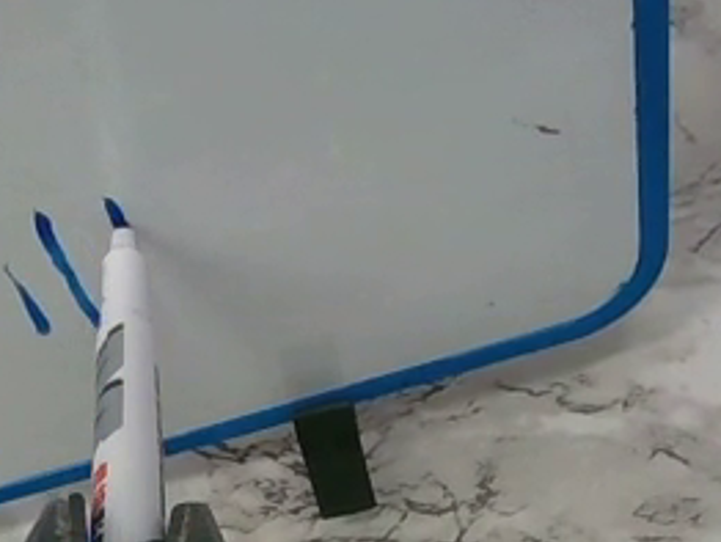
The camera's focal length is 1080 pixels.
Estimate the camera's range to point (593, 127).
In this image, the depth of point (593, 127) is roughly 0.20 m.
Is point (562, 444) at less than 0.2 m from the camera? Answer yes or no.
no
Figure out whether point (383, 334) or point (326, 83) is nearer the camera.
The nearer to the camera, of point (326, 83) and point (383, 334), is point (326, 83).
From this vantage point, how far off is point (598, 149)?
The range from the camera to point (598, 149) is 0.20 m.
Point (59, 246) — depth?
Measured from the camera, point (59, 246) is 0.20 m away.
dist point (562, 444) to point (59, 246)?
Measured point to point, point (562, 444) and point (59, 246) are 0.13 m apart.
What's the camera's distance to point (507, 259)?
Along the camera's viewing axis, point (507, 259) is 0.22 m out.
